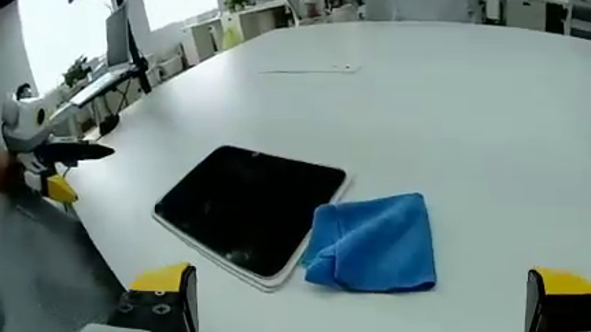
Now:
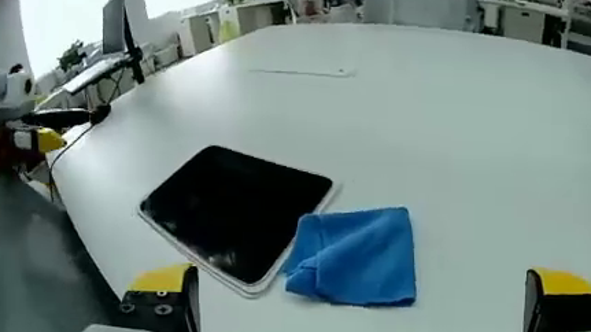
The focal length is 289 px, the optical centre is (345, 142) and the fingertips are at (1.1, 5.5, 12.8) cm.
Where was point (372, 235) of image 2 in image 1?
[389, 221]
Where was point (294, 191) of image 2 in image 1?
[307, 184]
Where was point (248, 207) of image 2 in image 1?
[263, 203]
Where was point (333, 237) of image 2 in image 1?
[350, 225]
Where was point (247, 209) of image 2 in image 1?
[262, 204]
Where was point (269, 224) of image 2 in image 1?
[285, 217]
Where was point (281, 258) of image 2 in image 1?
[299, 250]
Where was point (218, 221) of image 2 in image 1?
[233, 218]
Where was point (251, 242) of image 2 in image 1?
[267, 236]
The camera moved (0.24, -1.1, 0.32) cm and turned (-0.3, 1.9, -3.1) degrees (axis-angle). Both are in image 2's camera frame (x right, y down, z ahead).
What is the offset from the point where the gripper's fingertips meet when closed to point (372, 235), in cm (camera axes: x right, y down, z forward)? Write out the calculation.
In image 1: (389, 221)
Lens distortion: small
Without the rotation = (389, 221) rotated by (0.3, -1.9, 3.1) degrees = (375, 221)
Shift in y = 221 − 235 = -14 px
Pixels from centre = 221 − 142 = 79 px
Depth = (focal length × move down − pixels from centre × move ahead) ÷ shift = (289 × (-1.1) − 79 × 0.32) ÷ (-14) = (-317.9 − 25.28) ÷ (-14) = -343.18 ÷ (-14) = 24.5 cm
Right of the camera ≈ 2.3 cm
Down from the camera ≈ 8.2 cm
From the fingertips = (right, down, depth) − fingertips = (2.3, 8.2, 24.5) − (1.1, 5.5, 12.8) = (1.2, 2.7, 11.7) cm
Is that point where the fingertips would close? no
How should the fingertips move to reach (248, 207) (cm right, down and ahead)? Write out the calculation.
In image 1: (263, 203)
Lens distortion: too large to triangulate
Depth by eye ≈ 29.6 cm
Right of the camera ≈ -10.5 cm
Down from the camera ≈ 7.1 cm
From the fingertips = (right, down, depth) − fingertips = (-10.5, 7.1, 29.6) − (1.1, 5.5, 12.8) = (-11.6, 1.6, 16.8) cm
Is that point where the fingertips would close? no
